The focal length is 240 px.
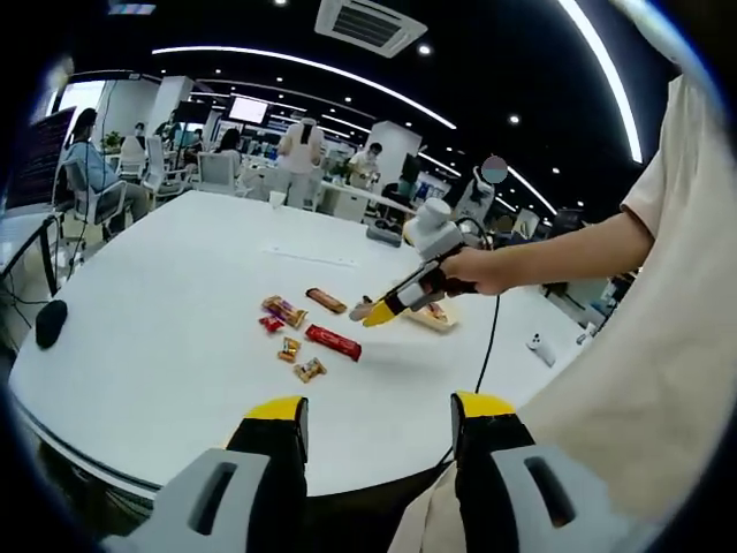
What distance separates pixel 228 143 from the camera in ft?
5.628

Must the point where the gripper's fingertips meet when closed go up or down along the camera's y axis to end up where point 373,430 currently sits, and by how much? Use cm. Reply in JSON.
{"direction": "down", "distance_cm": 13.6}

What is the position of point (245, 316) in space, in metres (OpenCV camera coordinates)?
(-0.217, 0.055, 0.367)

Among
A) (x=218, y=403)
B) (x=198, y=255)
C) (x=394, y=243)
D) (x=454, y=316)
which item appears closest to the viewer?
(x=218, y=403)

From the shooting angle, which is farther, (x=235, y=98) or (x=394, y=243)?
(x=235, y=98)

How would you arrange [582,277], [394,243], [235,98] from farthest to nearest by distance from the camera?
1. [235,98]
2. [394,243]
3. [582,277]

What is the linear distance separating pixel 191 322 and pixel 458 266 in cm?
40.5

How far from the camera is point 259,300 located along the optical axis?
42.0 centimetres

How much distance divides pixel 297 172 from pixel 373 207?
6.376ft

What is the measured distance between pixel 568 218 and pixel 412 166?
284.7 cm

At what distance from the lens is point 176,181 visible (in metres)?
1.615

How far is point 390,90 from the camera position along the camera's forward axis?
10.408 feet

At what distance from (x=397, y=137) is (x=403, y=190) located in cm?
227.9

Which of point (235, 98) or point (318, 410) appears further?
point (235, 98)

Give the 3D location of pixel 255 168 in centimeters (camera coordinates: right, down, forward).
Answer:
(-133.3, -127.0, 226.3)

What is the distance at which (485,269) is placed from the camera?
0.304m

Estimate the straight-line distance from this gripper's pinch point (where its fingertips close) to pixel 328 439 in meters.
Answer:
0.180

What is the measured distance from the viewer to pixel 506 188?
4.992 meters

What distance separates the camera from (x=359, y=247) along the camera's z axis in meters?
0.932

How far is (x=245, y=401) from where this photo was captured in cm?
23.7

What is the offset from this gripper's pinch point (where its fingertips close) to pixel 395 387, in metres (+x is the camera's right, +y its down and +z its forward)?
(0.034, 0.110, 0.228)

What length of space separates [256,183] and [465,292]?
8.817 ft

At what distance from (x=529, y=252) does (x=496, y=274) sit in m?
0.055

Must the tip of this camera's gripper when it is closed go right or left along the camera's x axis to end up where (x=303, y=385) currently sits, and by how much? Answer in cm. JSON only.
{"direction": "left", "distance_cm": 9.3}

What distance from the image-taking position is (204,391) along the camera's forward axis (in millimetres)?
219

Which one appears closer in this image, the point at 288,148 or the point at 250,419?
the point at 250,419

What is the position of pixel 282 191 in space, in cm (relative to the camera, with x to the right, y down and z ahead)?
(-99.0, -97.8, 235.6)
